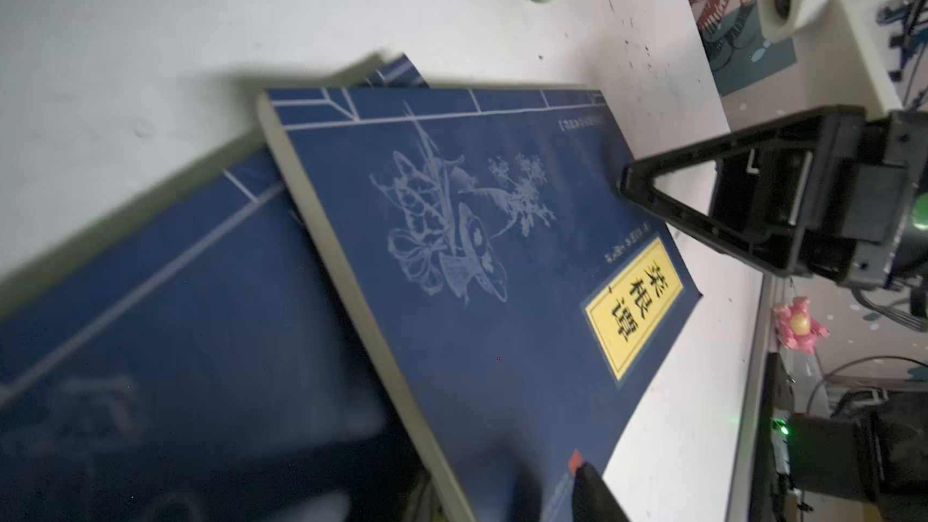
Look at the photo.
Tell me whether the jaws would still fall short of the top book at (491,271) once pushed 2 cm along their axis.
yes
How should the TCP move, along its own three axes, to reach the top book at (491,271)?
0.3 cm left, 3.8 cm up, 3.7 cm forward
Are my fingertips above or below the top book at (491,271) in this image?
below
